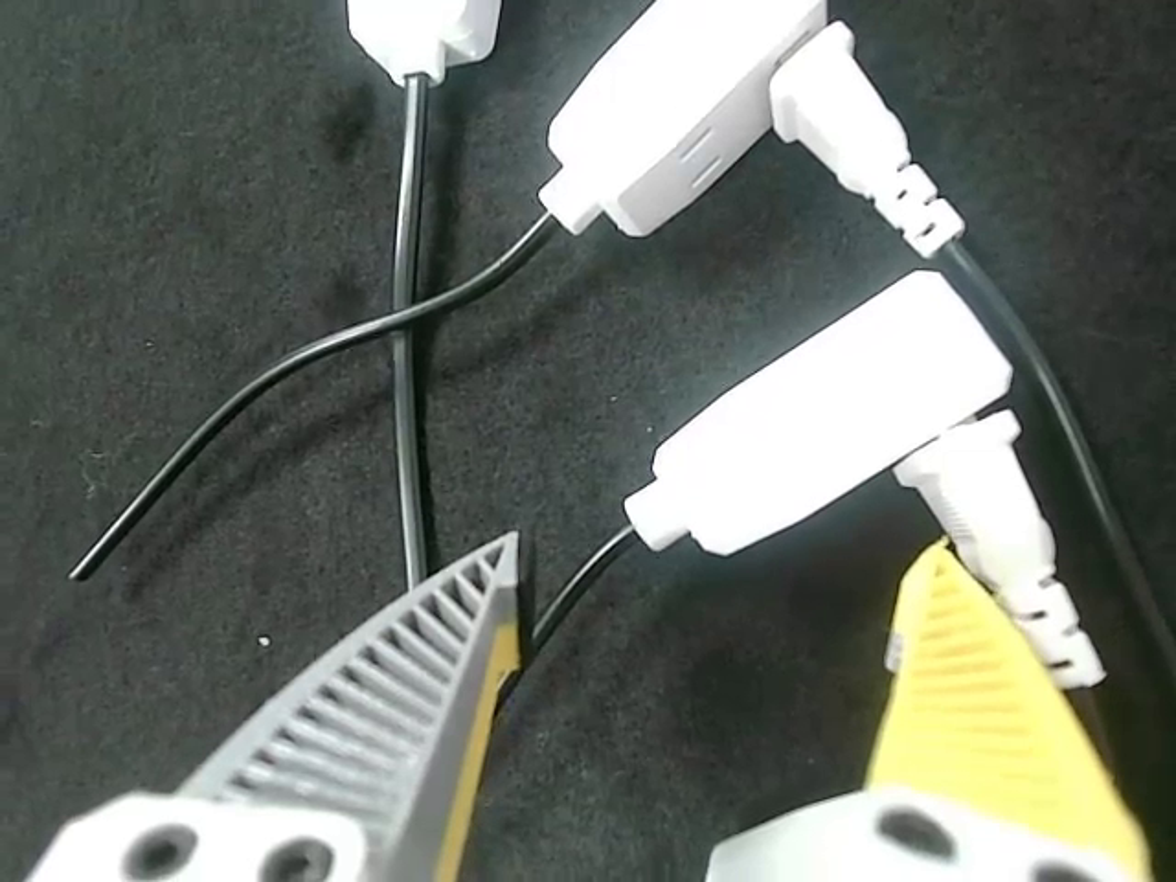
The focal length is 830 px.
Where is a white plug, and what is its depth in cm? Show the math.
Location: (671, 105)
Opposite edges: (617, 41), (739, 156)
Size in the image = √((739 - 617)² + (156 - 41)²) = 168 px
Physical size ≈ 2.8 cm
Distance = focal length · physical size / size in the image = 830 · 2.8 / 168 = 13.8 cm
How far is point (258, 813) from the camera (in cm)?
7.4
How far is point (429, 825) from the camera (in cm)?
8.2
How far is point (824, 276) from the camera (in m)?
0.15
